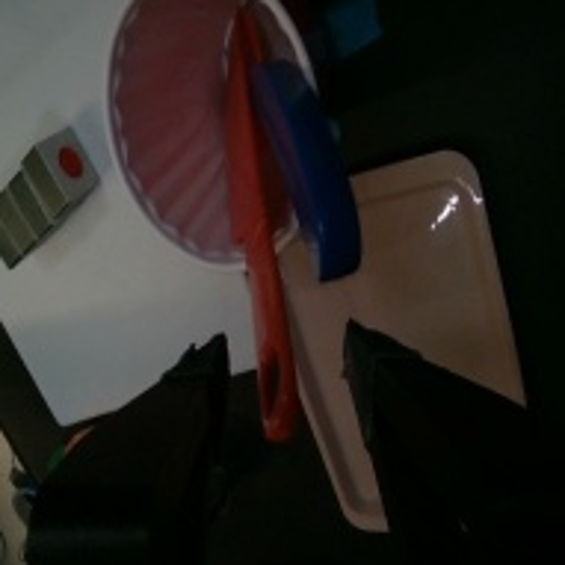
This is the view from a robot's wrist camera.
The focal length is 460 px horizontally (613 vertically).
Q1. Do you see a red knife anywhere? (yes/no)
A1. Yes

